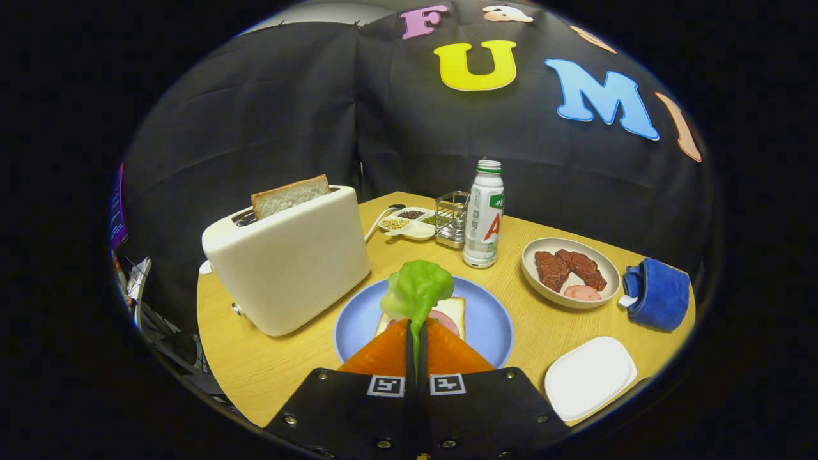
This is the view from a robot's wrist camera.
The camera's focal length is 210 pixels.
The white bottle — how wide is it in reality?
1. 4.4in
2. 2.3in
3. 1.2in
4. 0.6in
2

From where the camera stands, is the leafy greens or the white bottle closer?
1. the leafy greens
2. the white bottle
1

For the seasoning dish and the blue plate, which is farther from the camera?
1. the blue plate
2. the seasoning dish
2

